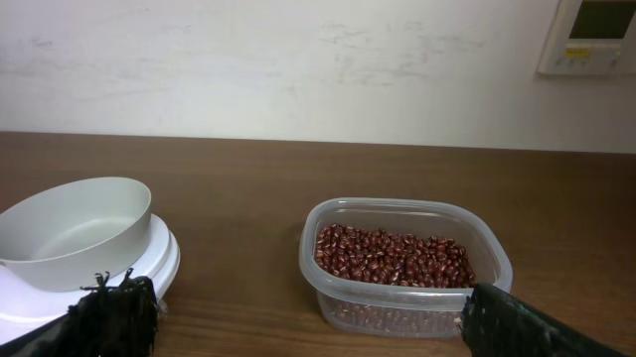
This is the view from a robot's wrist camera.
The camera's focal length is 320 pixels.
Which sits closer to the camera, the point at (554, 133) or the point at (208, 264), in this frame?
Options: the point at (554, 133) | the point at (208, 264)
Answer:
the point at (208, 264)
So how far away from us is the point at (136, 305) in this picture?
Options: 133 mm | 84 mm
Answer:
84 mm
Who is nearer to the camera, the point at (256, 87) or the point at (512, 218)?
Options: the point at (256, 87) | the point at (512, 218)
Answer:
the point at (512, 218)
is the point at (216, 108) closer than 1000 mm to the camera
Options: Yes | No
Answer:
Yes
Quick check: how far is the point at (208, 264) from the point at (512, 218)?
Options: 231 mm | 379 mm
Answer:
379 mm
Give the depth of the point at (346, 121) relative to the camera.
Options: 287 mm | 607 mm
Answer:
607 mm
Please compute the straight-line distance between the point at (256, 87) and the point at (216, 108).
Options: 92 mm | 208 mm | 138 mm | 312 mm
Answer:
92 mm
